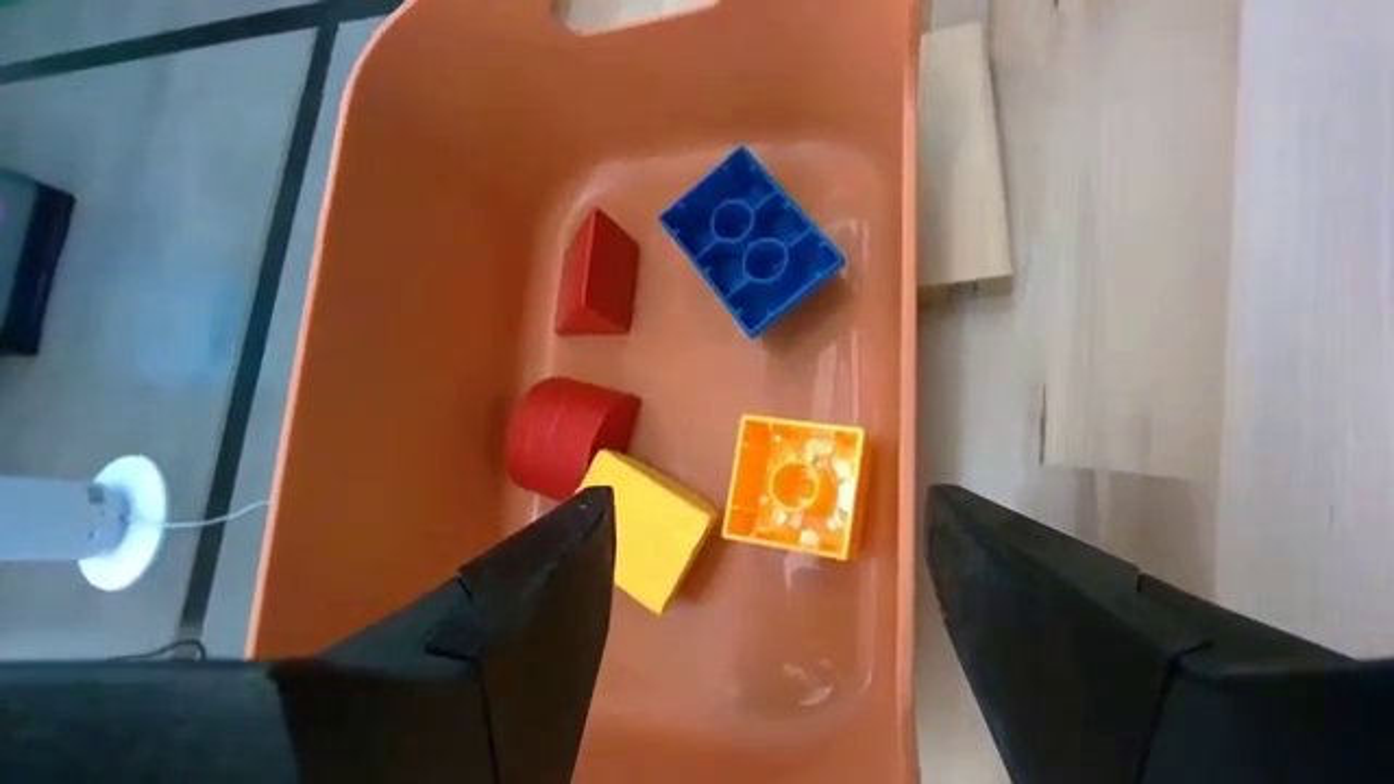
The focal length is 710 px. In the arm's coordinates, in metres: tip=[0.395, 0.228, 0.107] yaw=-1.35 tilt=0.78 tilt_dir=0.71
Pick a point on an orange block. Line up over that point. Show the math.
Orange block: at (796, 484)
Going straight down, the gripper lands at: (883, 568)
Gap right in the picture ≈ -0.015 m
Gap up in the picture ≈ 0.019 m
Picture right, in the arm's axes = (cos(yaw), sin(yaw)) = (cos(-1.35), sin(-1.35)) = (0.219, -0.976)
Picture up, in the arm's axes = (-sin(yaw), cos(yaw)) = (0.976, 0.219)
Move = gap right · picture right + gap up · picture up = -0.015 · (0.219, -0.976) + 0.019 · (0.976, 0.219) = (0.015, 0.019) m
New position = tip + move = (0.395, 0.228) + (0.015, 0.019) = (0.410, 0.247) m
Length of the move = √(0.015² + 0.019²) = 0.024 m
Lined up before the move (within 0.02 m)? 0.024 ≥ 0.02, so no
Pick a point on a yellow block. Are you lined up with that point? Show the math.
Yellow block: at (650, 525)
Going straight down, the gripper lands at: (883, 568)
Gap right in the picture ≈ -0.055 m
Gap up in the picture ≈ 0.011 m
Picture right, in the arm's axes = (cos(yaw), sin(yaw)) = (cos(-1.35), sin(-1.35)) = (0.219, -0.976)
Picture up, in the arm's axes = (-sin(yaw), cos(yaw)) = (0.976, 0.219)
Move = gap right · picture right + gap up · picture up = -0.055 · (0.219, -0.976) + 0.011 · (0.976, 0.219) = (-0.001, 0.056) m
New position = tip + move = (0.395, 0.228) + (-0.001, 0.056) = (0.394, 0.284) m
Length of the move = √((-0.001)² + 0.056²) = 0.056 m
Lined up (within 0.02 m)? 0.056 ≥ 0.02, so no
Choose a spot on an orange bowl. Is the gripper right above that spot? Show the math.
Orange bowl: at (414, 260)
Going straight down, the gripper lands at: (883, 568)
Gap right in the picture ≈ -0.109 m
Gap up in the picture ≈ 0.083 m
Picture right, in the arm's axes = (cos(yaw), sin(yaw)) = (cos(-1.35), sin(-1.35)) = (0.219, -0.976)
Picture up, in the arm's axes = (-sin(yaw), cos(yaw)) = (0.976, 0.219)
Move = gap right · picture right + gap up · picture up = -0.109 · (0.219, -0.976) + 0.083 · (0.976, 0.219) = (0.057, 0.125) m
New position = tip + move = (0.395, 0.228) + (0.057, 0.125) = (0.452, 0.353) m
Length of the move = √(0.057² + 0.125²) = 0.137 m
Lined up (within 0.02 m)? 0.137 ≥ 0.02, so no
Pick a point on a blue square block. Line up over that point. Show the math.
Blue square block: at (750, 240)
Going straight down, the gripper lands at: (883, 568)
Gap right in the picture ≈ -0.023 m
Gap up in the picture ≈ 0.087 m
Picture right, in the arm's axes = (cos(yaw), sin(yaw)) = (cos(-1.35), sin(-1.35)) = (0.219, -0.976)
Picture up, in the arm's axes = (-sin(yaw), cos(yaw)) = (0.976, 0.219)
Move = gap right · picture right + gap up · picture up = -0.023 · (0.219, -0.976) + 0.087 · (0.976, 0.219) = (0.080, 0.042) m
New position = tip + move = (0.395, 0.228) + (0.080, 0.042) = (0.475, 0.270) m
Length of the move = √(0.080² + 0.042²) = 0.090 m
Lined up before the move (within 0.02 m)? 0.090 ≥ 0.02, so no
